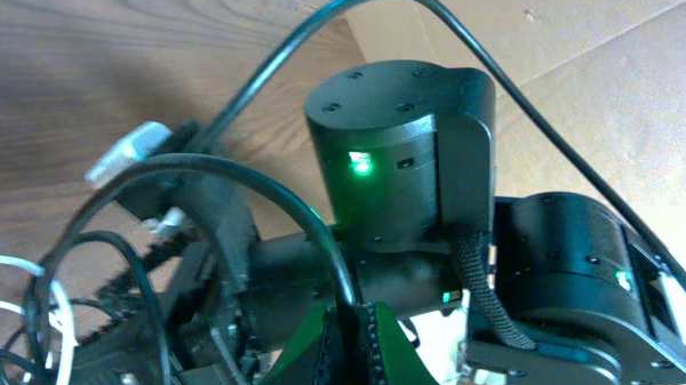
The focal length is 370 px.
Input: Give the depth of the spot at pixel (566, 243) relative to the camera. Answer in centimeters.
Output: ~15.2cm
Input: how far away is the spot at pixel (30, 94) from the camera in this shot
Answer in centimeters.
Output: ~38.7cm
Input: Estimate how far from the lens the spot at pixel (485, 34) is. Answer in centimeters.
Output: ~74.7cm
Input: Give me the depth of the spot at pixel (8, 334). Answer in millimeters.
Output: ~319mm
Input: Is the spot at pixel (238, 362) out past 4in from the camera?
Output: yes
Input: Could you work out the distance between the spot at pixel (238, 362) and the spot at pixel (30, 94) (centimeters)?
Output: ~40.2cm
